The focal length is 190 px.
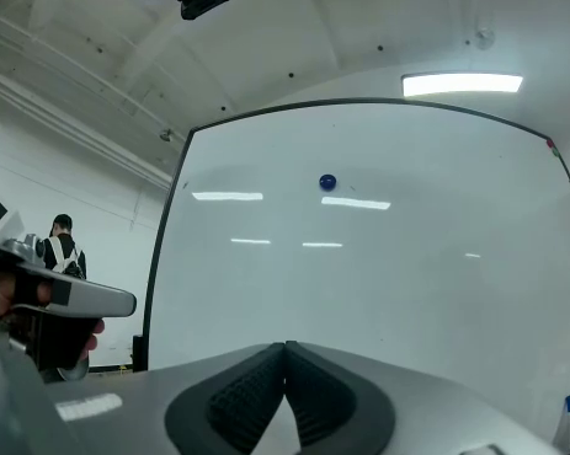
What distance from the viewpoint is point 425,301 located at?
22.2 cm

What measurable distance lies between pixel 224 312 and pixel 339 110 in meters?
0.48

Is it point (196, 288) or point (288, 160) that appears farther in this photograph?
point (288, 160)

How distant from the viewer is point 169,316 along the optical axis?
11.88 inches

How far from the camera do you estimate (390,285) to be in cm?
24.3

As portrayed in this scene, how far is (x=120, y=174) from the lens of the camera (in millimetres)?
2027

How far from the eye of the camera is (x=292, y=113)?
1.371ft

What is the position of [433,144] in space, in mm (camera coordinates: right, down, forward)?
(303, -179, 314)

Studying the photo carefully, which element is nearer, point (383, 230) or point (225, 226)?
point (383, 230)

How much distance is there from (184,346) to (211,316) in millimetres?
86

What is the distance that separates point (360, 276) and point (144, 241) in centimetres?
286.3

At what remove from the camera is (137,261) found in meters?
2.11

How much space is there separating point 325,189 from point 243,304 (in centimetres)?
24.0

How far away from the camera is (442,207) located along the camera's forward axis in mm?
267

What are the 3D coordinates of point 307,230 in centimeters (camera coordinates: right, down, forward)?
(3.6, 0.5, 30.4)

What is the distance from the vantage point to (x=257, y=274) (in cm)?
29.4

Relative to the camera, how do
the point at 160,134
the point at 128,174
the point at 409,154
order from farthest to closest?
1. the point at 128,174
2. the point at 160,134
3. the point at 409,154

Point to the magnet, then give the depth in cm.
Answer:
(329, 182), 32.3 cm
